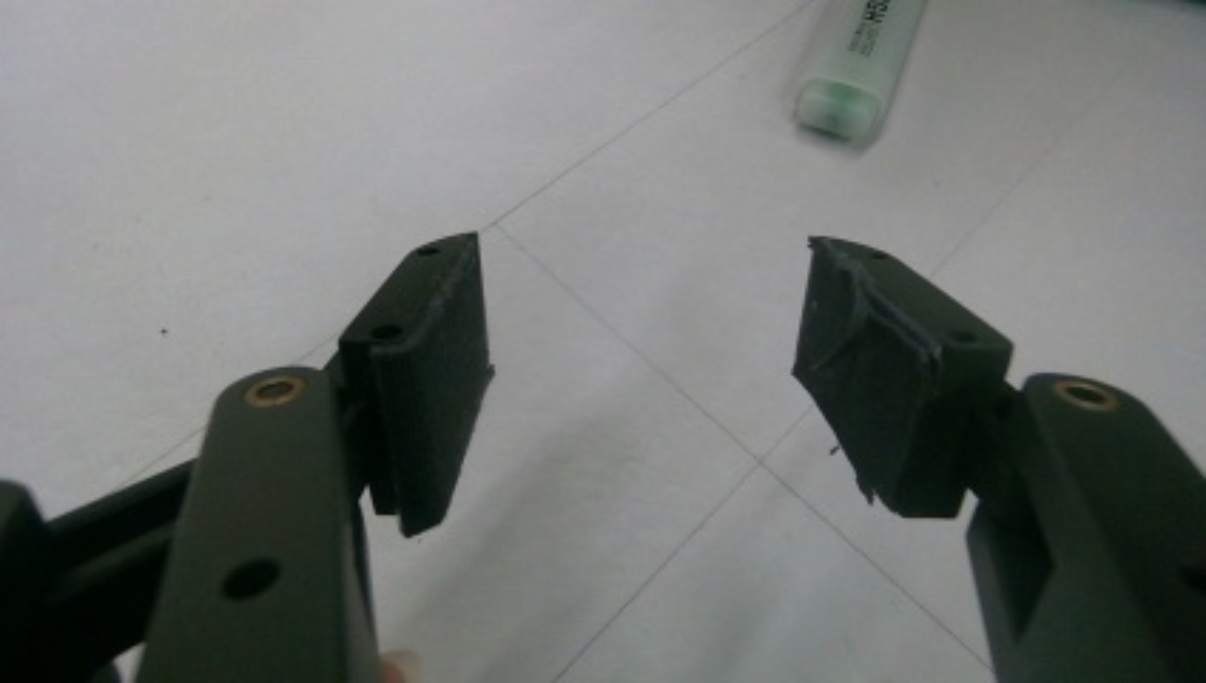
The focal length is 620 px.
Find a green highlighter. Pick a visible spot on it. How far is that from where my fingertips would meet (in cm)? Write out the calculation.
Where the fingertips would meet: pixel (630, 314), depth ~ 10.8 cm
Green highlighter: pixel (857, 66), depth ~ 17.4 cm
Forward = object depth - fingertip depth = 17.4 - 10.8 = 6.6 cm
Right of the fingertips ~ 6.7 cm
Down from the fingertips ~ -7.3 cm
Total distance = sqrt(forward**2 + right**2 + down**2) = sqrt(6.6**2 + 6.7**2 + (-7.3)**2) = 11.9 cm
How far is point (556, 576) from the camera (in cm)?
12.3
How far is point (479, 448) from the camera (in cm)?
13.6
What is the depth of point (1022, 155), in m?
0.178
